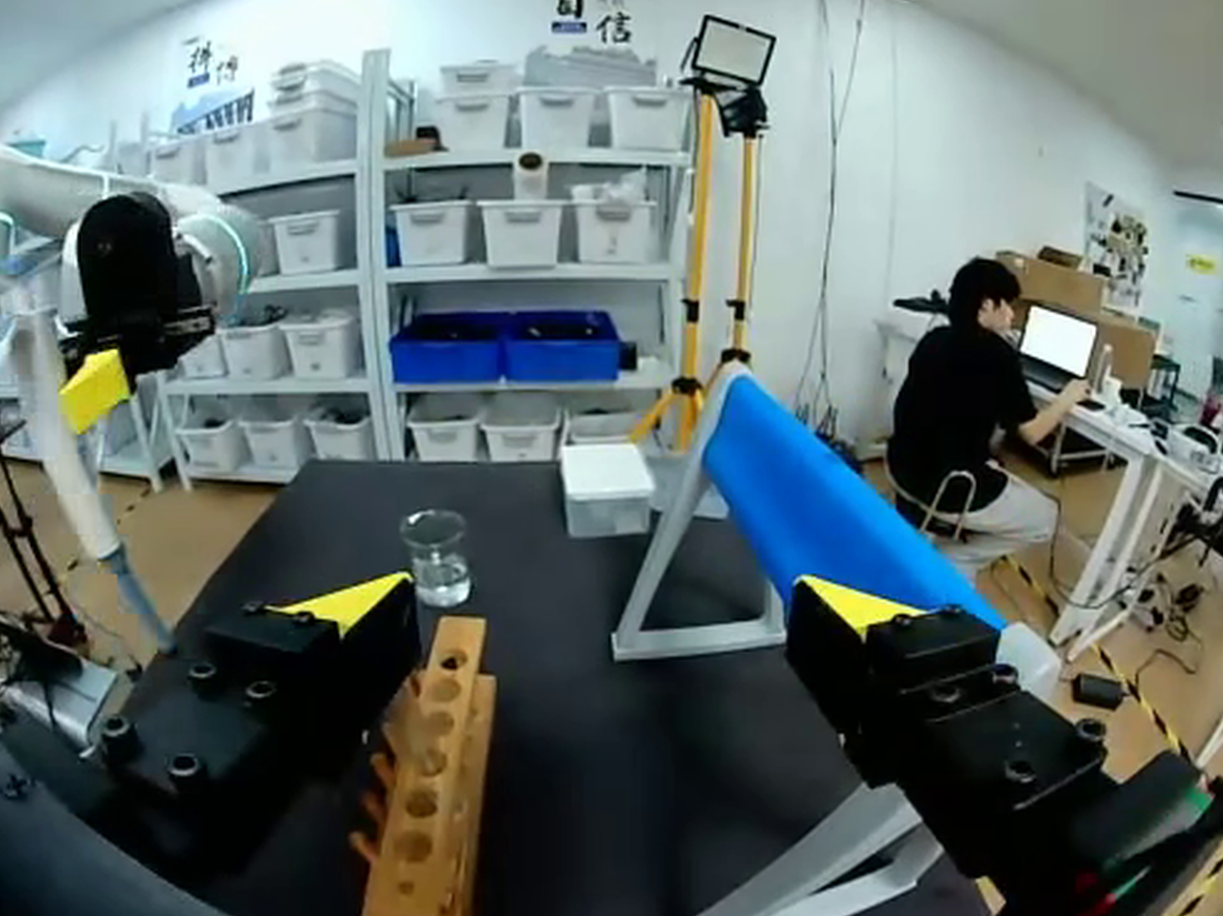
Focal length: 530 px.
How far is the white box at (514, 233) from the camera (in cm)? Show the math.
Physical size ≈ 25.6 cm
Edges: (485, 233), (560, 233)
Size in the image = 560 - 485 = 75 px
Distance = focal length * physical size / size in the image = 530 * 25.6 / 75 = 180.9 cm
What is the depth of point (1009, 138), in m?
2.274
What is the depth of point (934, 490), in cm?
131.8
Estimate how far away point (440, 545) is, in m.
0.466
